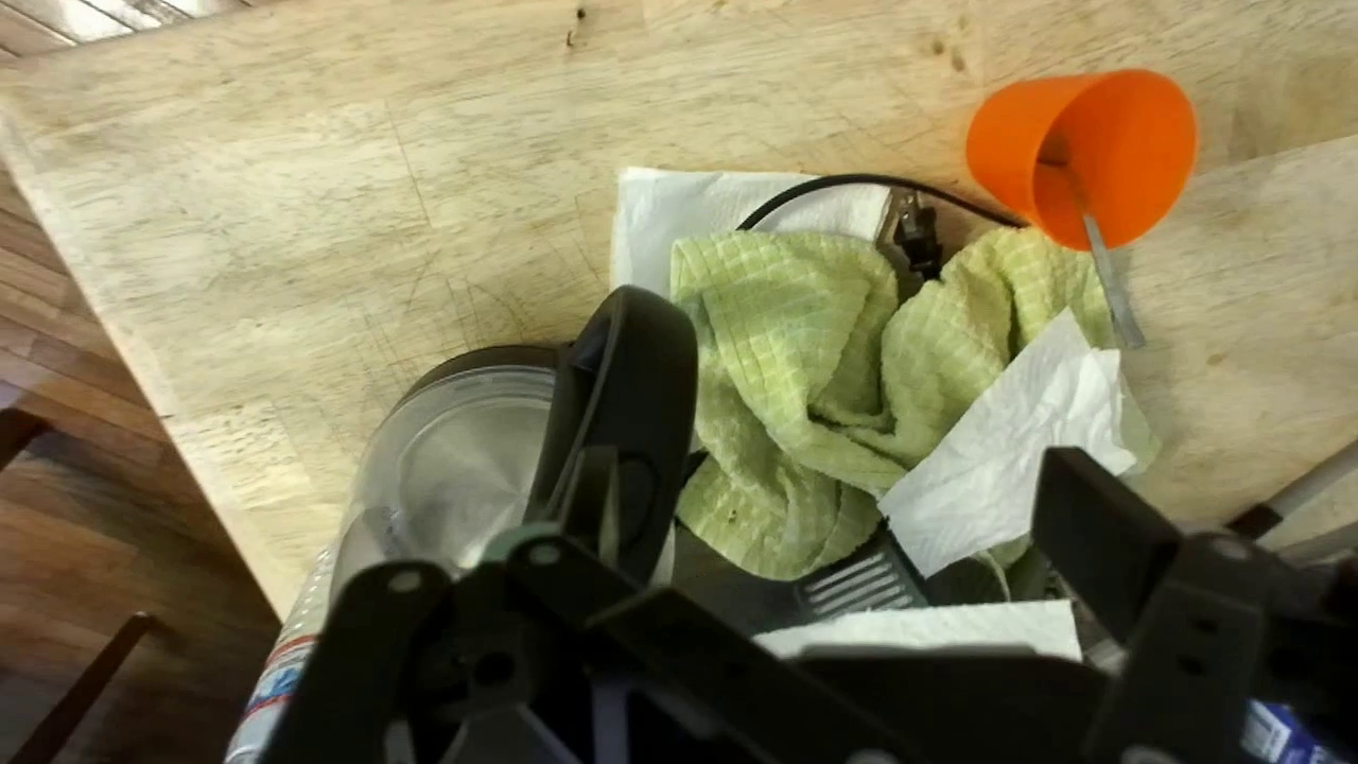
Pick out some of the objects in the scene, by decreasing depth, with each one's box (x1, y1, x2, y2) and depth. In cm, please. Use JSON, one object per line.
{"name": "white paper napkin", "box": [610, 168, 890, 297], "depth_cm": 38.7}
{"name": "white paper napkin", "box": [878, 310, 1135, 576], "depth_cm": 37.8}
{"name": "metal spoon", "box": [1039, 140, 1145, 349], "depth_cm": 37.7}
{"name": "green cloth", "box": [672, 229, 1114, 579], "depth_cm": 37.0}
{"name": "orange plastic cup", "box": [967, 70, 1197, 250], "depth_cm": 34.4}
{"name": "white paper napkin", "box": [754, 601, 1081, 661], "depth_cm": 31.5}

